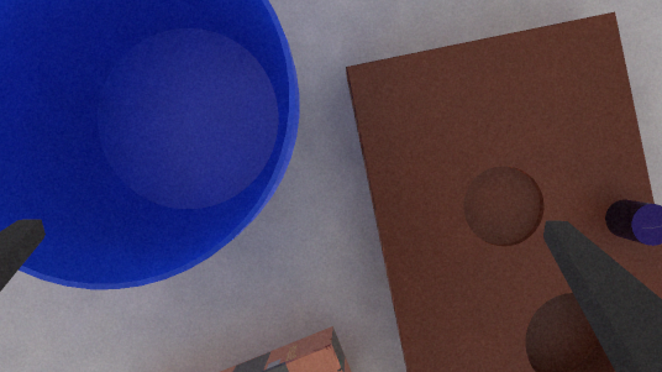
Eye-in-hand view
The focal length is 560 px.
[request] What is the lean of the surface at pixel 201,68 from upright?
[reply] 90 deg
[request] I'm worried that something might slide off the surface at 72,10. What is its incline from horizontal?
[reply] 80 deg
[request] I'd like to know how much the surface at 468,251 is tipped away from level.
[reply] 0 deg
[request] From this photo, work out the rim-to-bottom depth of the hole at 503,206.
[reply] 0.2 inches
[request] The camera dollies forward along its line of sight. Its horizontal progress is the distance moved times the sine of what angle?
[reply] 3 deg
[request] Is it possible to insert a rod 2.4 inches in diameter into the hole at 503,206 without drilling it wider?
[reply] No
